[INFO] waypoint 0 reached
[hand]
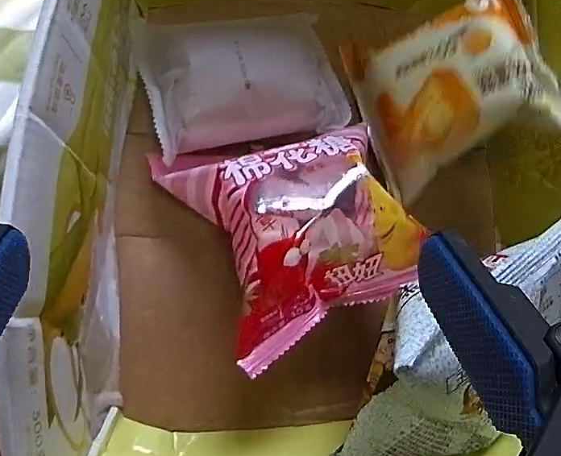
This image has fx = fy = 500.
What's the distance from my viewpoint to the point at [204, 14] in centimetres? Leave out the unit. 28.2
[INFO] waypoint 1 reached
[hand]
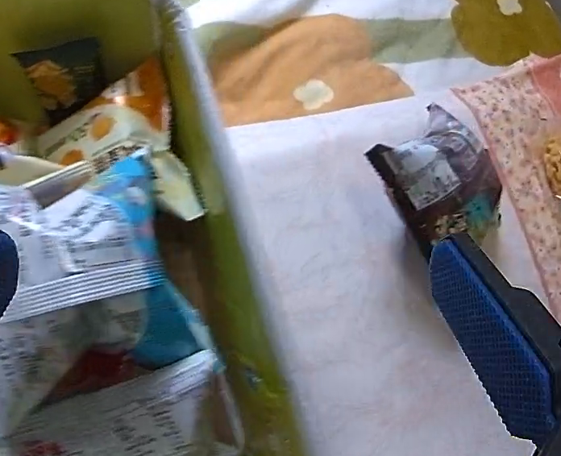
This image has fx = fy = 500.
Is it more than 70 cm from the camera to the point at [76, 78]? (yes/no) No
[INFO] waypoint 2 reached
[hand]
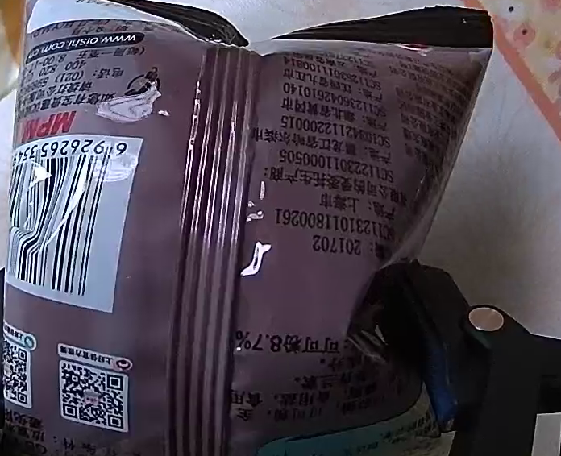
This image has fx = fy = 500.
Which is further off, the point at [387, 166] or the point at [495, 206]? point at [495, 206]
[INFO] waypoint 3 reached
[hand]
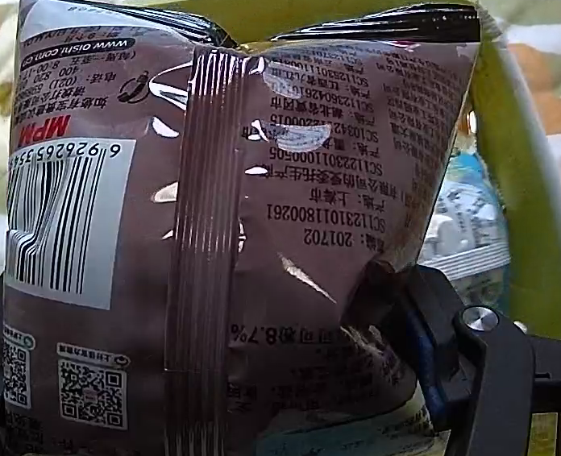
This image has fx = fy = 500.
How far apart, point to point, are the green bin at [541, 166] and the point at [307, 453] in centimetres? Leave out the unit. 23.2
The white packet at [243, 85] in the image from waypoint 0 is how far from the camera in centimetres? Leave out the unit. 24.8
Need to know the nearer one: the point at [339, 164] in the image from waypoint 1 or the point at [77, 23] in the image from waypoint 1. point at [77, 23] in the image from waypoint 1
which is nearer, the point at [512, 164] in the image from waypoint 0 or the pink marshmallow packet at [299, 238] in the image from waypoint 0 pink marshmallow packet at [299, 238] in the image from waypoint 0
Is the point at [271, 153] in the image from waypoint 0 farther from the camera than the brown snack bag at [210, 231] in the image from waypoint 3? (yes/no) Yes
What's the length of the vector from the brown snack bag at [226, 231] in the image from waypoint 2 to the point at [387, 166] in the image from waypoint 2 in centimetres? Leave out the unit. 3.0
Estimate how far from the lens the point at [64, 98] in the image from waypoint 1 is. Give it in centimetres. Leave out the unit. 29.1
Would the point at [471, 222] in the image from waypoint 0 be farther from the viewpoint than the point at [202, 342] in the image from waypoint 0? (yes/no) Yes
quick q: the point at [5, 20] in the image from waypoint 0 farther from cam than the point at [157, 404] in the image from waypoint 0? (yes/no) Yes
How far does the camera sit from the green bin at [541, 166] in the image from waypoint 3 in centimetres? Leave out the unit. 25.4
